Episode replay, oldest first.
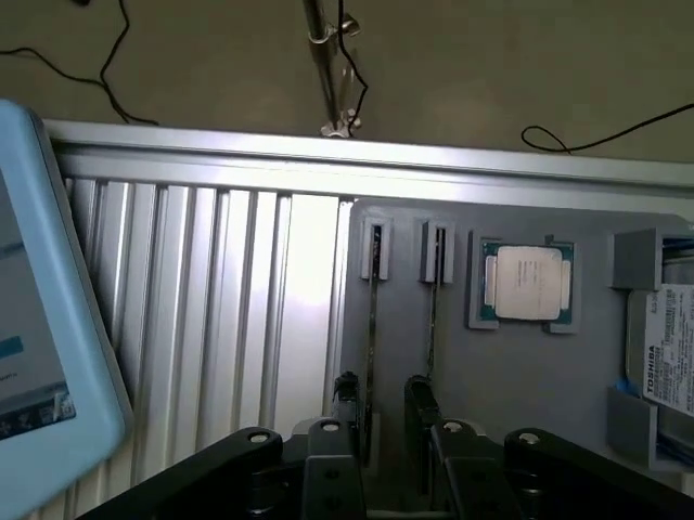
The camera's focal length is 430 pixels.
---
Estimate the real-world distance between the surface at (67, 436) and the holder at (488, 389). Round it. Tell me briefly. About 0.24 metres apart.
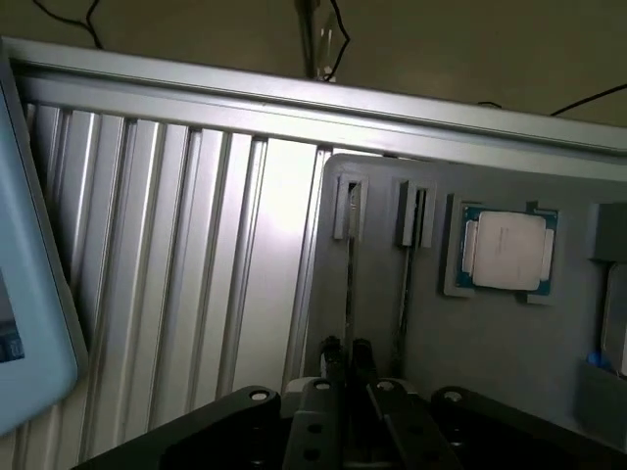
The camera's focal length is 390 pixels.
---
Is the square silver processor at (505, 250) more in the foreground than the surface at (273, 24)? Yes.
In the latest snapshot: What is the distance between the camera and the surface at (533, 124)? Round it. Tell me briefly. Somewhere near 0.23 metres.
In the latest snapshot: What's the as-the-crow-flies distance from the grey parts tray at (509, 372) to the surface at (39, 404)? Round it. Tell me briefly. Somewhere around 0.26 metres.
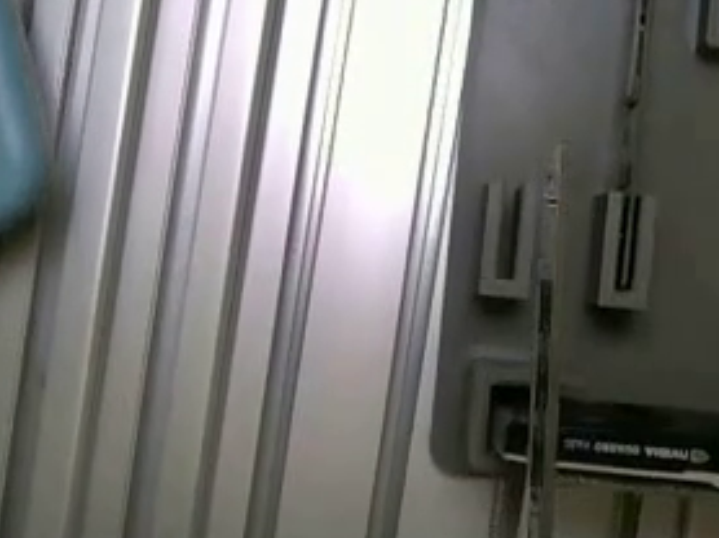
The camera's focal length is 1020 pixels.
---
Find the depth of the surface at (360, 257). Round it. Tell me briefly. 0.33 metres from the camera.
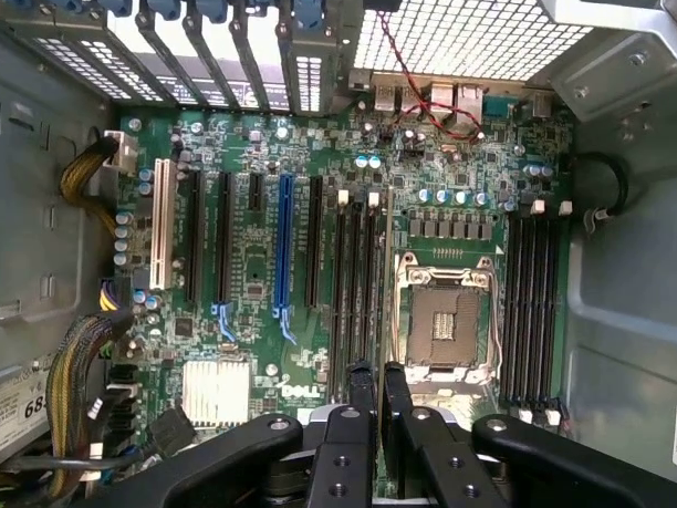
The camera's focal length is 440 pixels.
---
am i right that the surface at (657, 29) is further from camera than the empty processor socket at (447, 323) No.
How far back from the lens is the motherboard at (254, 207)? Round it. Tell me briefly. I'd say 0.29 metres.
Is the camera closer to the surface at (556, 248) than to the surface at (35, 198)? No.
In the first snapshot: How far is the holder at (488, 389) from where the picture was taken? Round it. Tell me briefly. Roughly 0.26 metres.
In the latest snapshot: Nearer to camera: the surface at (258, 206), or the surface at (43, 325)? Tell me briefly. the surface at (43, 325)
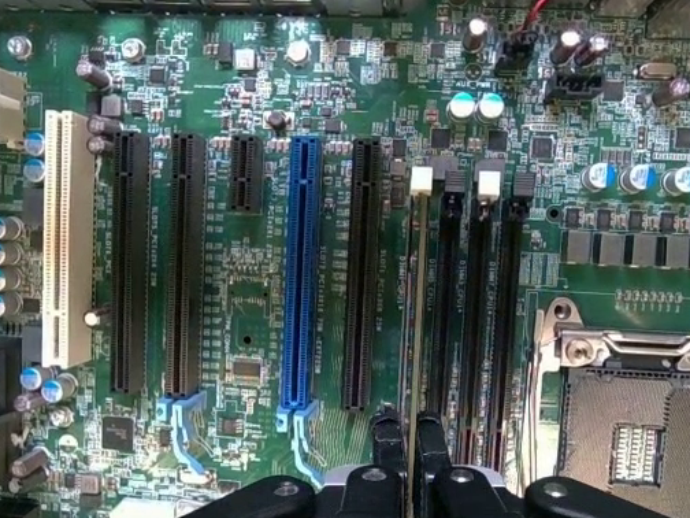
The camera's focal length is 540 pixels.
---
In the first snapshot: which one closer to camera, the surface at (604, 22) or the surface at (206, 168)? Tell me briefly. Closer: the surface at (206, 168)
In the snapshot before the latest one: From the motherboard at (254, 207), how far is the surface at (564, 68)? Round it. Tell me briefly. It comes to 0.20 metres.
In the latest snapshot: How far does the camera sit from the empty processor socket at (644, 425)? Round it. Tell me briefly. 0.17 metres.
